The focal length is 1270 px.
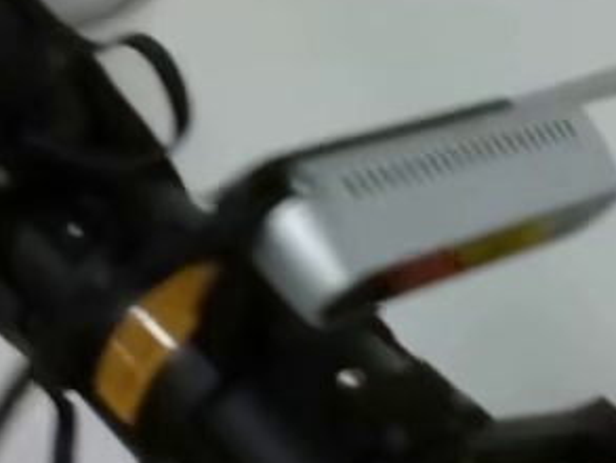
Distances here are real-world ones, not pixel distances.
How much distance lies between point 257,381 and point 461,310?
368 mm

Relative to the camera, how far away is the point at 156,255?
0.987ft

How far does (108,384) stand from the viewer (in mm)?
298

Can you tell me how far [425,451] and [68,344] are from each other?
10.0 cm

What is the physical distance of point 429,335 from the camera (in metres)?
0.615

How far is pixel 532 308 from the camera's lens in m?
0.623

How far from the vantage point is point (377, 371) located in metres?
0.265

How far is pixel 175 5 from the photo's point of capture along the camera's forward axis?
1.088 metres

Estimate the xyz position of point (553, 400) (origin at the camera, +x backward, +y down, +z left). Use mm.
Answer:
(-559, 74, -108)

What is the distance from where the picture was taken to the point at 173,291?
288 mm

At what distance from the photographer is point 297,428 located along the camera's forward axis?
0.264 metres

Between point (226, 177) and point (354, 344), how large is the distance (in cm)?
53.9

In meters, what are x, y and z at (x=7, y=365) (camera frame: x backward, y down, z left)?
(-0.641, 0.067, 0.151)

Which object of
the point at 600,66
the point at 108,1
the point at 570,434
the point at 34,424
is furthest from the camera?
the point at 108,1

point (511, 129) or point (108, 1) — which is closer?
point (511, 129)

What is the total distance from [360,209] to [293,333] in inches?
1.85

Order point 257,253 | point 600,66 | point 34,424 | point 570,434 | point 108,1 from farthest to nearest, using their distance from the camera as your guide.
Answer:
point 108,1 → point 600,66 → point 34,424 → point 570,434 → point 257,253

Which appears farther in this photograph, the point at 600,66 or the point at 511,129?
the point at 600,66

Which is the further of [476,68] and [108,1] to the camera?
[108,1]

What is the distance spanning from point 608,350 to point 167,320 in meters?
0.347

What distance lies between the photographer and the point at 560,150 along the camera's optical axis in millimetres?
270

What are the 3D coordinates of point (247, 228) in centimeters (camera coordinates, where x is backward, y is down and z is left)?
(-23.6, -0.1, 1.1)
